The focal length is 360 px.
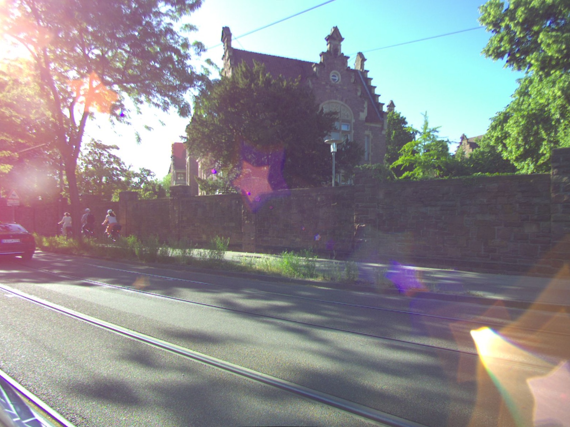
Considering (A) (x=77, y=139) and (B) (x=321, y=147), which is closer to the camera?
(A) (x=77, y=139)

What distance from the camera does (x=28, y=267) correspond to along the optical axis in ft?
37.9

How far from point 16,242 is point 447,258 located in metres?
13.3

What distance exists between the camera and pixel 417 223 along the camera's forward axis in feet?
31.8

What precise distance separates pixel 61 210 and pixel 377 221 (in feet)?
74.1

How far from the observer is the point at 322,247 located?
37.9 feet

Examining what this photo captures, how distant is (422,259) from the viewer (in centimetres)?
952

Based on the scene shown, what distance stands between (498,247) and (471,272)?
0.85 meters

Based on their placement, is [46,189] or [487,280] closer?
[487,280]

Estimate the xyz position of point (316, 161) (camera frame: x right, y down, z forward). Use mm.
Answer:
(1633, -2628, 18238)

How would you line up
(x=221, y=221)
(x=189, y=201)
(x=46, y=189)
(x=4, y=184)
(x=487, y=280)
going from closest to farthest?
(x=487, y=280), (x=221, y=221), (x=189, y=201), (x=4, y=184), (x=46, y=189)

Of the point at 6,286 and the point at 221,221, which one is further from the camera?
the point at 221,221

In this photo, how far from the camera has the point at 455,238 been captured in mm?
9109

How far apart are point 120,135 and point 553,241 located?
2038cm

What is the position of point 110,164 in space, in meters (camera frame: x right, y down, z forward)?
(-21.97, -6.02, 44.60)

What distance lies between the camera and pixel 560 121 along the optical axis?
13.7 metres

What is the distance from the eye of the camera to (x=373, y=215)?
10.4m

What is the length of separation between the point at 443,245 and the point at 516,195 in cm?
200

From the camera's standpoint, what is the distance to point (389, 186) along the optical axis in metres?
10.2

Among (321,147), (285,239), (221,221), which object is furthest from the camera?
(321,147)

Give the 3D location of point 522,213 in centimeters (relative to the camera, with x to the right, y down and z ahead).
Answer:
(547, -1, 821)

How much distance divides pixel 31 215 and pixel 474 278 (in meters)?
31.8

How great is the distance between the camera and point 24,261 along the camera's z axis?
13194 mm
